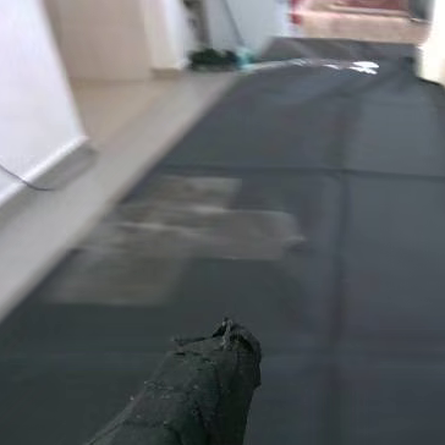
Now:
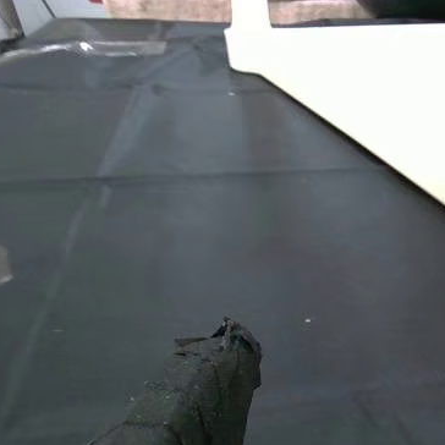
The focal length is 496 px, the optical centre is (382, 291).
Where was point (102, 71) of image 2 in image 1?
[321, 83]
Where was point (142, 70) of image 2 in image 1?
[352, 83]
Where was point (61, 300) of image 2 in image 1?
[340, 258]
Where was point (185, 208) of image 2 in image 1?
[415, 200]
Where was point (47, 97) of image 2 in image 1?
[286, 102]
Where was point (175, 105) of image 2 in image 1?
[386, 115]
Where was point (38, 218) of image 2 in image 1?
[307, 196]
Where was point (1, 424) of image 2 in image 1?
[325, 337]
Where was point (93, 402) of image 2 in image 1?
[382, 333]
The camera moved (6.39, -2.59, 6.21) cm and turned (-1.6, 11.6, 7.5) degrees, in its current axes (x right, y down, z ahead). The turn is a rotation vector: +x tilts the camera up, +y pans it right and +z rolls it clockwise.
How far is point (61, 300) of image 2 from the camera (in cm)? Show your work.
In image 1: (340, 258)
Lens distortion: small
Corrected for the turn = (340, 258) rotated by (1.6, -11.6, -7.5) degrees = (231, 255)
Disparity in x = 231 - 61 = 170 px
Pixels from centre = 231 - 382 = -151 px
Depth = (focal length × move right - pixels from centre × move ahead) / disparity = (496 × 6.39 - (-151) × 6.21) / 170 = (3169.44 - (-937.71)) / 170 = 4107.15 / 170 = 24.2 cm
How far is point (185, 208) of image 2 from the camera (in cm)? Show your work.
In image 1: (415, 200)
Lens distortion: small
Corrected for the turn = (415, 200) rotated by (1.6, -11.6, -7.5) degrees = (301, 188)
Disparity in x = 301 - 185 = 116 px
Pixels from centre = 301 - 382 = -81 px
Depth = (focal length × move right - pixels from centre × move ahead) / disparity = (496 × 6.39 - (-81) × 6.21) / 116 = (3169.44 - (-503.01)) / 116 = 3672.45 / 116 = 31.7 cm
